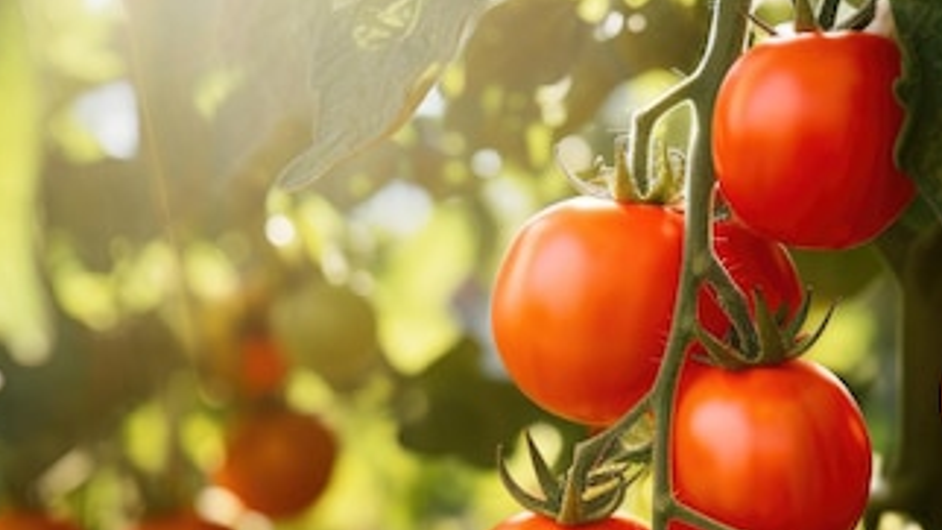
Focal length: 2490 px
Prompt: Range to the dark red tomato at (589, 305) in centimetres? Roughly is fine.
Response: 51 cm, roughly.

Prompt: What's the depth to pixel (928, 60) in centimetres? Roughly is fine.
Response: Its depth is about 49 cm.

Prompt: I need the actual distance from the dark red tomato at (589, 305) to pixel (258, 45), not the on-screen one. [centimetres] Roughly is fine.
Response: Roughly 10 cm in a straight line.

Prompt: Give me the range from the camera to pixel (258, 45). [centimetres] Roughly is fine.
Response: Depth: 54 cm.

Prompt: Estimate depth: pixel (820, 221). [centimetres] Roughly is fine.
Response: 50 cm from the camera.

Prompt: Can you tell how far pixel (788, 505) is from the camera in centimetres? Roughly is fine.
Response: It's roughly 49 cm from the lens.

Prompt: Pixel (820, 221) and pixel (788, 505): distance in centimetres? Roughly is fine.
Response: About 6 cm, straight-line.

